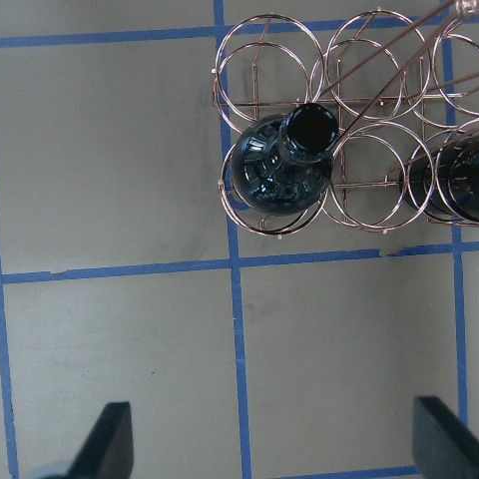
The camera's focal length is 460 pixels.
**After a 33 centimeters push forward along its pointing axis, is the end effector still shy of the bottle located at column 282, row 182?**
no

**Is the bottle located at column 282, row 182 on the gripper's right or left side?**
right

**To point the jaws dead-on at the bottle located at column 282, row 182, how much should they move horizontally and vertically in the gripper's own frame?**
right: 1.9 centimeters, up: 8.3 centimeters

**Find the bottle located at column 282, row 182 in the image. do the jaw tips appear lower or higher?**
lower

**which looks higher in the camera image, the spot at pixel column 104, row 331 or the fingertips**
the spot at pixel column 104, row 331

